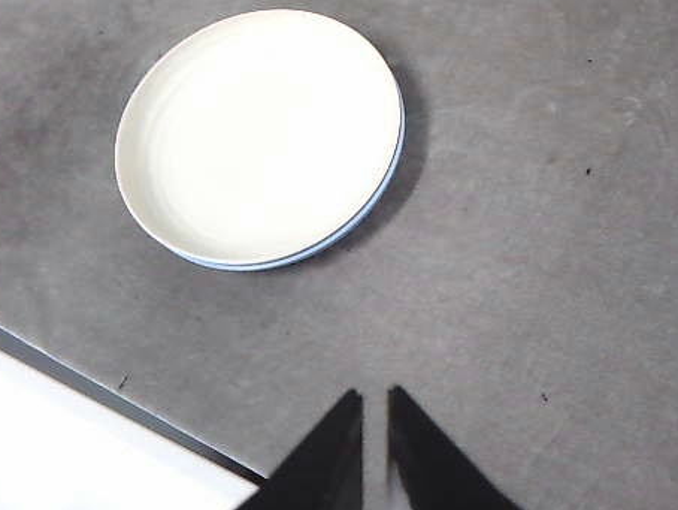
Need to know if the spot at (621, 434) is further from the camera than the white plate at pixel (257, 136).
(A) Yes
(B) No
B

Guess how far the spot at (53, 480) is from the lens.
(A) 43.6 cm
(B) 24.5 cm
A

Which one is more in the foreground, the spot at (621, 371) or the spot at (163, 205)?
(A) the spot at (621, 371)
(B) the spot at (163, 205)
A

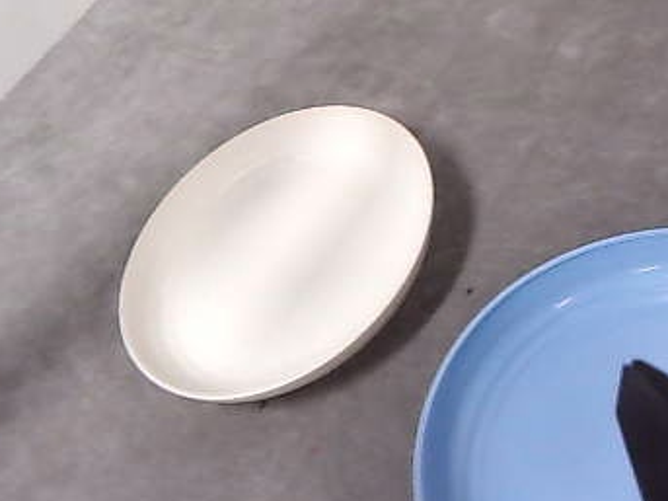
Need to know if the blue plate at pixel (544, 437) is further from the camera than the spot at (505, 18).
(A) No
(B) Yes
A

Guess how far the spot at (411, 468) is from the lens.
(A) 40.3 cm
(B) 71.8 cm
A

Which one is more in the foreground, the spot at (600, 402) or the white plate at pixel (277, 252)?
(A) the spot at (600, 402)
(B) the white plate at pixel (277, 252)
A

